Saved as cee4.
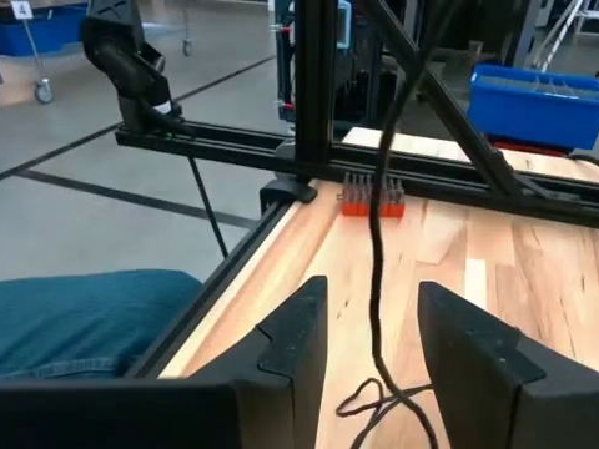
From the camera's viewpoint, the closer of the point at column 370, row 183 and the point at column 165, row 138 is the point at column 370, row 183.
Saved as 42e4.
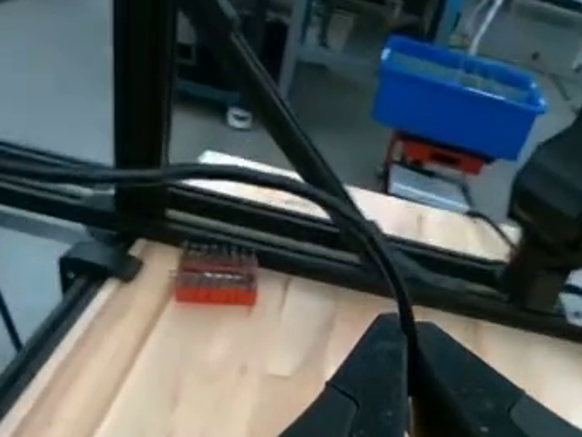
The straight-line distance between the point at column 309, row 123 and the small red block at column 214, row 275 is 217.5 cm.
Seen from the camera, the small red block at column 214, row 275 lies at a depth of 45.4 cm.
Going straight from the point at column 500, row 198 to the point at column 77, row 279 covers 209.0 cm.
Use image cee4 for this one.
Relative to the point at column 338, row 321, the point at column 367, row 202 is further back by 11.6 cm.
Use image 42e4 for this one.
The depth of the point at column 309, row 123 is 257.0 cm.
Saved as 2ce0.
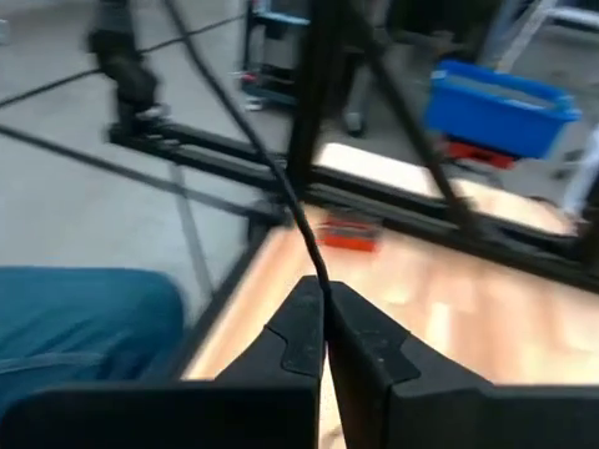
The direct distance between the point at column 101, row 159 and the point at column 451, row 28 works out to 240.6 cm.
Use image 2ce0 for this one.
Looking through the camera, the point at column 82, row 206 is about 154.0 cm away.
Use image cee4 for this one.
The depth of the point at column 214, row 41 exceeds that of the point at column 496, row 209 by 436.9 cm.
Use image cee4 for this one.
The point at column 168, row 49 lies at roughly 442.0 cm from the camera.
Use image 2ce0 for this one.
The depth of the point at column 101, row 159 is 178.5 cm.
